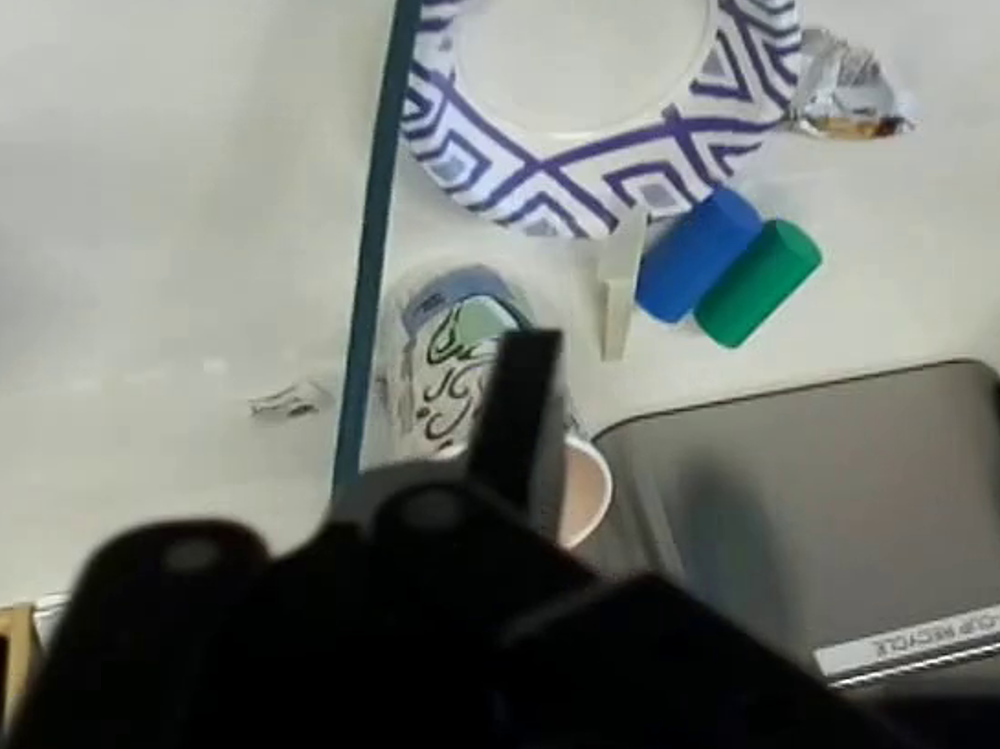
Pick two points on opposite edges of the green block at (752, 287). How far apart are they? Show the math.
True size ≈ 6.6 cm
Edge pixels: (708, 334), (805, 231)
Apparent size = sqrt((805 - 708)^2 + (334 - 231)^2) = 141 px
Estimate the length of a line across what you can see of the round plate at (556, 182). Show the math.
True size ≈ 14.4 cm
Edge pixels: (420, 34), (790, 98)
Apparent size = sqrt((790 - 420)^2 + (98 - 34)^2) = 375 px
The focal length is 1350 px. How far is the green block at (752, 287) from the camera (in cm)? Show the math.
Distance from the camera = focal length * true size / apparent size = 1350 * 6.6 / 141 = 63.2 cm
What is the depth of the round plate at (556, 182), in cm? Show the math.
Distance from the camera = focal length * true size / apparent size = 1350 * 14.4 / 375 = 51.8 cm
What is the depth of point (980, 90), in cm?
59.4
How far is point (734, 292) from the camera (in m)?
0.613
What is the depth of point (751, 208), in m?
0.592
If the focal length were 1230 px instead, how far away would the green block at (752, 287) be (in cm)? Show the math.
Distance from the camera = focal length * true size / apparent size = 1230 * 6.6 / 141 = 57.6 cm
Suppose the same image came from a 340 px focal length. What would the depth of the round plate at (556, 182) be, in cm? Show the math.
Distance from the camera = focal length * true size / apparent size = 340 * 14.4 / 375 = 13.1 cm
